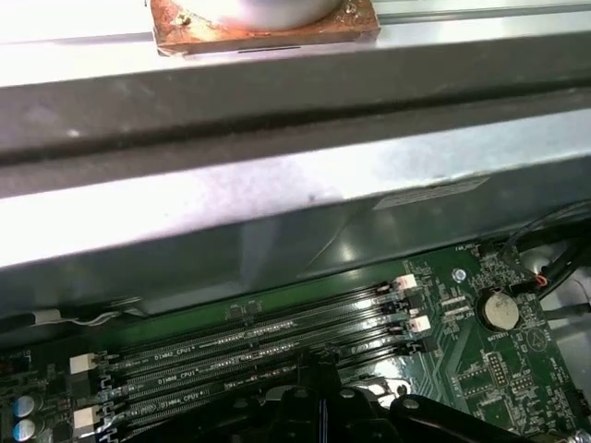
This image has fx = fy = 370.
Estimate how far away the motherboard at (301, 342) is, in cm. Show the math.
Physical size ≈ 26.5 cm
Endpoints: (31, 347), (552, 338)
Size in pixels = √((552 − 31)² + (347 − 338)²) = 521 px
Distance from the camera = focal length × physical size ÷ size in pixels = 370 × 26.5 ÷ 521 = 18.8 cm
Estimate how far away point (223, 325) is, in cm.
17.6
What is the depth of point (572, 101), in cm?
5.0
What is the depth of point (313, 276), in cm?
18.7
